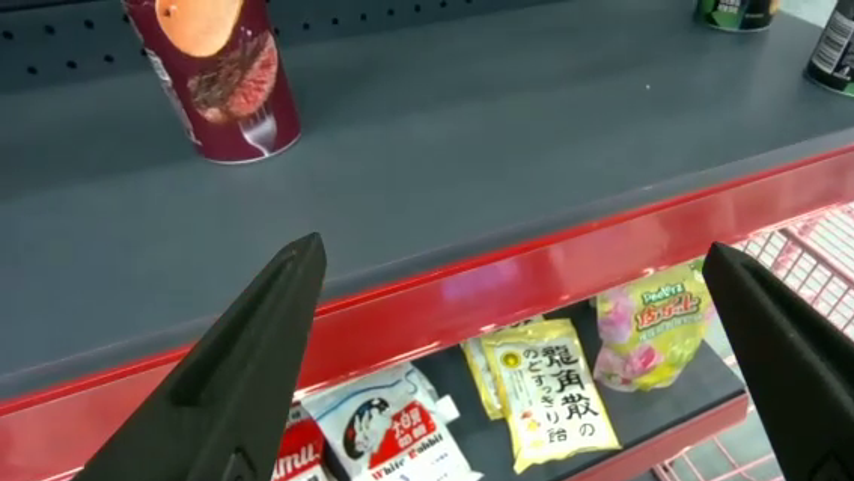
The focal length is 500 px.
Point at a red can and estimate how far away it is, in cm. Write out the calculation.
Location: (211, 76)
Endpoints: (164, 88), (279, 53)
Apparent size = √((279 - 164)² + (88 - 53)²) = 120 px
Physical size ≈ 6.7 cm
Distance from the camera = focal length · physical size / apparent size = 500 · 6.7 / 120 = 27.9 cm
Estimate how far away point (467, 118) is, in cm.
32.5
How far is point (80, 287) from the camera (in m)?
0.226
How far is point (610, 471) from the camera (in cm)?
60.4
